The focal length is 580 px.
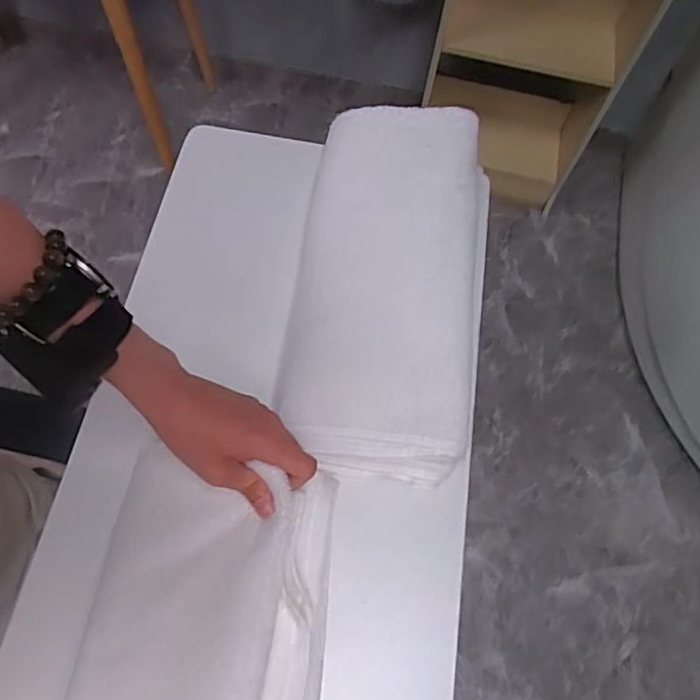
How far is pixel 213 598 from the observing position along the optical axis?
42.2 cm

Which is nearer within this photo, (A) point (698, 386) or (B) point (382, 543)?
(B) point (382, 543)

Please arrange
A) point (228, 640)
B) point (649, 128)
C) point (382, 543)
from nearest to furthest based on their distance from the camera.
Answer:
point (228, 640)
point (382, 543)
point (649, 128)

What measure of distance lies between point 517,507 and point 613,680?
38.1 cm

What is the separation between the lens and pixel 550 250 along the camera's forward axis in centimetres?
166.7

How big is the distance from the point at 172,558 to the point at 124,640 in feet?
0.21

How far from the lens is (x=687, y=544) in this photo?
4.309ft

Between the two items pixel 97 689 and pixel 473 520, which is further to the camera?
pixel 473 520

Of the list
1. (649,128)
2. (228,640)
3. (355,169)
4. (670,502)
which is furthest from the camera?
(649,128)

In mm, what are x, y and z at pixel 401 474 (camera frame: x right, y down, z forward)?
(51, 124, 578)

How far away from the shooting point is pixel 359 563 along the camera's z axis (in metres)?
0.56

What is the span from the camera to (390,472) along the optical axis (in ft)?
1.90

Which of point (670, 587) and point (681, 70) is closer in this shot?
point (670, 587)

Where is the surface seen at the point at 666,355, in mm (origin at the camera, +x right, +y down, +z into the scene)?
(799, 13, 1463)

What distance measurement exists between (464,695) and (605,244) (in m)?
1.21

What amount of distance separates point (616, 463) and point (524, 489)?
9.61 inches

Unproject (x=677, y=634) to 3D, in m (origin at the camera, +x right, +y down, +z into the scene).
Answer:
(0.698, 0.606, 1.234)

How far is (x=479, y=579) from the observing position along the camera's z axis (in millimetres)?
1267

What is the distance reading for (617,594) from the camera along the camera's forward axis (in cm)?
126.4

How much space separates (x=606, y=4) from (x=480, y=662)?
56.20 inches

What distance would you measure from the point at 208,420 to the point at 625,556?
1.21 metres

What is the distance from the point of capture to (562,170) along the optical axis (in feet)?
5.11

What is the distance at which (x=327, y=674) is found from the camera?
52.6 centimetres
